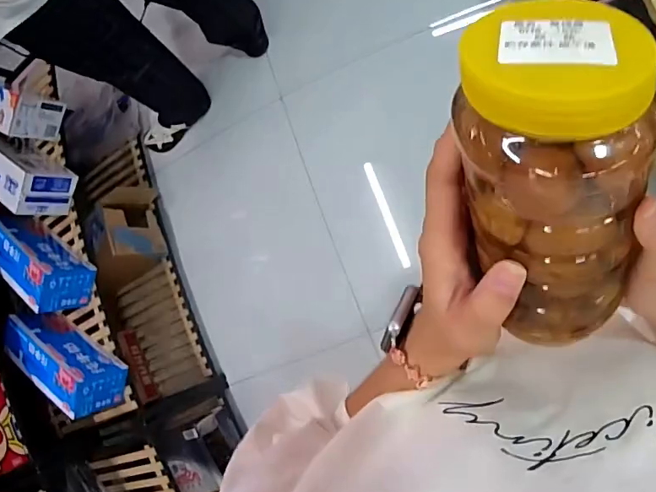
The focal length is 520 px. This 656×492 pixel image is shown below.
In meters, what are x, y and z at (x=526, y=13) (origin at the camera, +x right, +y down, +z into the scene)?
(0.068, -0.087, 0.167)

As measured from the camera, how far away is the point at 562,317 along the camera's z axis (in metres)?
0.234

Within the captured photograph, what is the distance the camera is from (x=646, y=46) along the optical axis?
0.473 ft

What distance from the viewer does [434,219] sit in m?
0.241

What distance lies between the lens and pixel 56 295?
119.1cm

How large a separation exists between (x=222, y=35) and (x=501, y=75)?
4.898 feet

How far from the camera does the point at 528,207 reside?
184mm

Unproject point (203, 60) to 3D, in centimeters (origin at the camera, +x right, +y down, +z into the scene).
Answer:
(-46.8, -65.0, 173.0)

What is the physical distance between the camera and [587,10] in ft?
0.522

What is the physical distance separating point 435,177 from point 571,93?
0.100m

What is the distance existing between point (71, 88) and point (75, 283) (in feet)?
2.449

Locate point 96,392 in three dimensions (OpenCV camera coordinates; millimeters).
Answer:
(-610, 354, 1194)

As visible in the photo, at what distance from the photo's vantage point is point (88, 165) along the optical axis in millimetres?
1797

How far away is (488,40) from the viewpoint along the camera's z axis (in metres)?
0.163

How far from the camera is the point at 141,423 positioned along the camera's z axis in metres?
1.315
